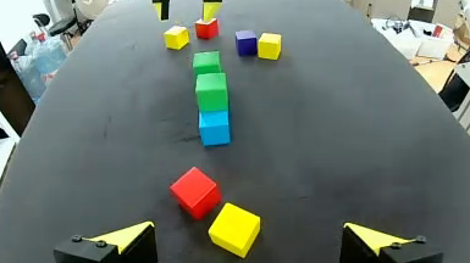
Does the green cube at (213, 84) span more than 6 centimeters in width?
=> No
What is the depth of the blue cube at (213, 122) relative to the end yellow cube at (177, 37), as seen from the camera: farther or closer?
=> Closer
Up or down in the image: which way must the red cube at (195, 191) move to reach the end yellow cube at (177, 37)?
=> Up
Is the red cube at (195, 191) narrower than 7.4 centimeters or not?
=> Yes
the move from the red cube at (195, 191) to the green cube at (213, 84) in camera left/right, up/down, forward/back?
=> Right 0.9 centimeters, up 10.1 centimeters and forward 4.6 centimeters
